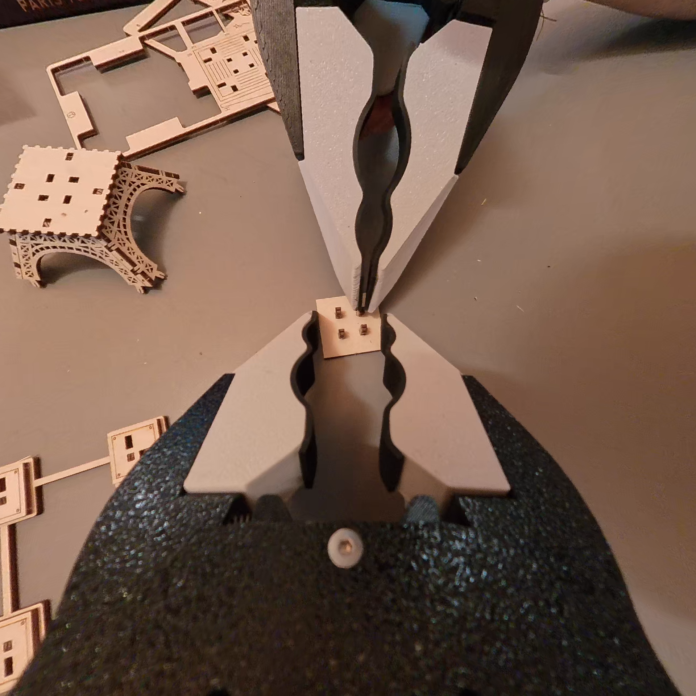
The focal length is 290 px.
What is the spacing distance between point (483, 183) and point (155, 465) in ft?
0.685

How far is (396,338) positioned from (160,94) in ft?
0.739

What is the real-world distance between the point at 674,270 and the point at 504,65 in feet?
0.507

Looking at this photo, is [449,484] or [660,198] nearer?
[449,484]

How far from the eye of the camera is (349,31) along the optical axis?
93 millimetres

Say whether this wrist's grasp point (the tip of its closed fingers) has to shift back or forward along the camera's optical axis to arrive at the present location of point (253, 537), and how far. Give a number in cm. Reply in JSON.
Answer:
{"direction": "back", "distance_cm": 10.1}

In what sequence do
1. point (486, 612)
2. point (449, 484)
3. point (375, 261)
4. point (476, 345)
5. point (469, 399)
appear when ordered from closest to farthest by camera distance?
point (486, 612) < point (449, 484) < point (469, 399) < point (375, 261) < point (476, 345)

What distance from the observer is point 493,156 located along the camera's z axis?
181mm

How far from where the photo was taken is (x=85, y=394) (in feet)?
0.468

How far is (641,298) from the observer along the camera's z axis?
0.520ft

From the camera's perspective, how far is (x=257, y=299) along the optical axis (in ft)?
0.512

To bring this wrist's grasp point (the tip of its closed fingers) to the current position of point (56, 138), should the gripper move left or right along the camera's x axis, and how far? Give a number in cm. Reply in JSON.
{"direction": "left", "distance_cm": 17.9}

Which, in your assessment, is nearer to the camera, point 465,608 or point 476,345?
point 465,608

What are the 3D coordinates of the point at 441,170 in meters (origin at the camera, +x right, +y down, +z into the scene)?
(0.035, -0.066, 0.108)

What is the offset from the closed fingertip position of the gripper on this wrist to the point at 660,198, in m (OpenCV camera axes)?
(0.186, -0.075, 0.022)

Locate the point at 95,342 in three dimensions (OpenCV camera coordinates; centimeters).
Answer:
(-12.9, -0.3, 14.9)

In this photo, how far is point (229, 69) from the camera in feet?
0.617

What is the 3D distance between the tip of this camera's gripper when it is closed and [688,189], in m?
0.221

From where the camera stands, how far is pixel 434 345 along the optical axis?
0.151 meters

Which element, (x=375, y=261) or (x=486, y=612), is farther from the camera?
(x=375, y=261)

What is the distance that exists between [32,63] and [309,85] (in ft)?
0.785

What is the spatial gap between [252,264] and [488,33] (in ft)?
0.429

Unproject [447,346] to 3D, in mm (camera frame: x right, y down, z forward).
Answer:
(52, -1, 151)

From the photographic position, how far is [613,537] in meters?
0.130

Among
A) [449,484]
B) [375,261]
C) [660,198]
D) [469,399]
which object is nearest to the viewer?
[449,484]

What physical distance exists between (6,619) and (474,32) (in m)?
0.272

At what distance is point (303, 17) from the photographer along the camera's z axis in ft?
0.302
